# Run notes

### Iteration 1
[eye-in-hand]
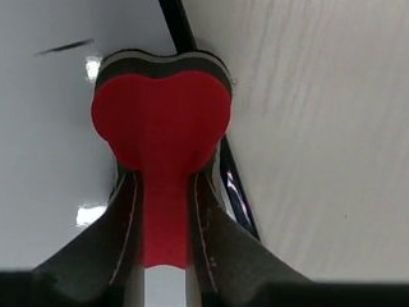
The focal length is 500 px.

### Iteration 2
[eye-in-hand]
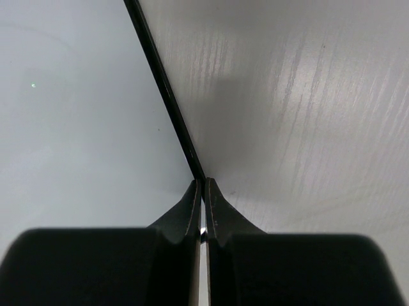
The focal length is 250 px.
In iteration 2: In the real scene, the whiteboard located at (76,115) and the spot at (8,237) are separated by 130 millimeters, point to point.
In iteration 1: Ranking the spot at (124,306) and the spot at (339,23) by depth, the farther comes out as the spot at (339,23).
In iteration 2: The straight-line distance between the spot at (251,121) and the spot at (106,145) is 84 millimeters.
